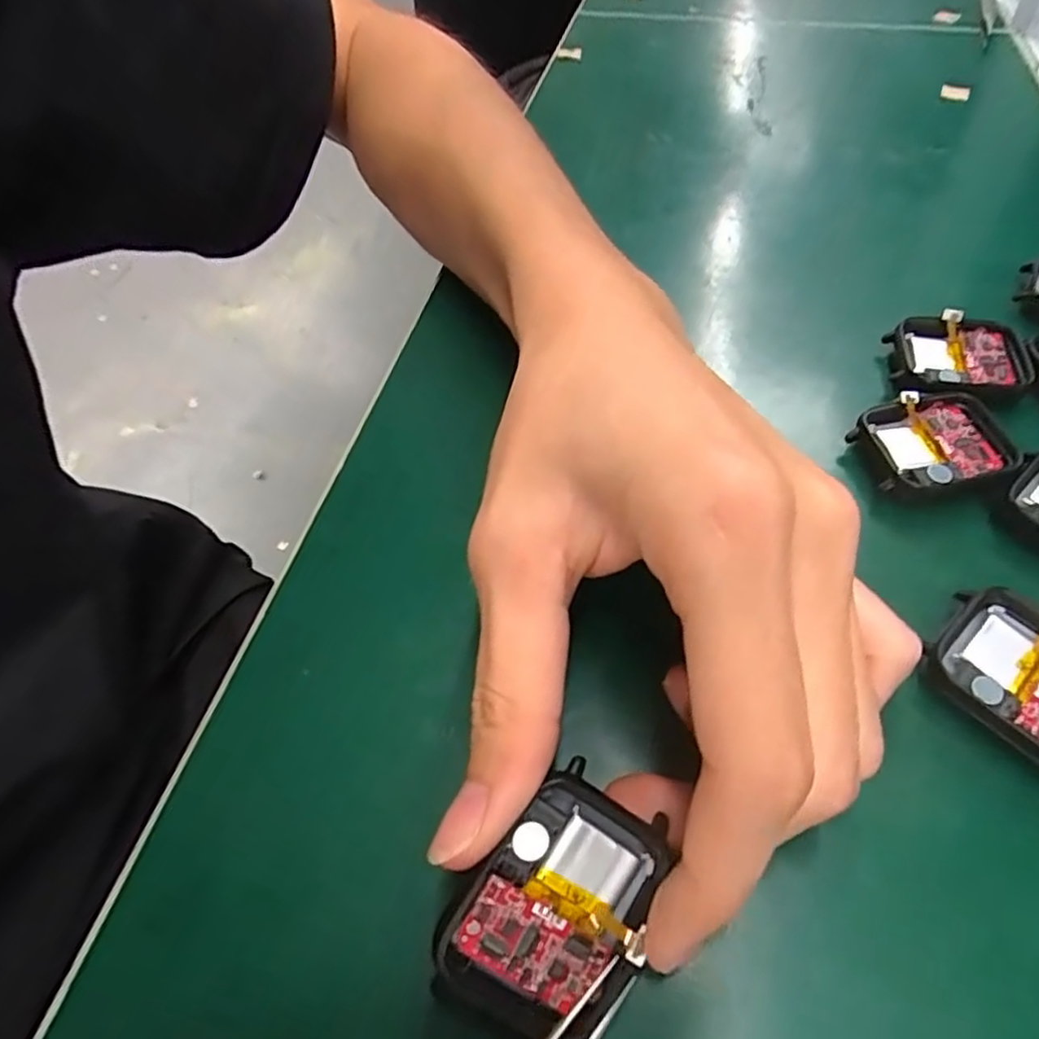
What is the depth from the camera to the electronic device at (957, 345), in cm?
23.4
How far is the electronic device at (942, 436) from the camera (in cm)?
20.8
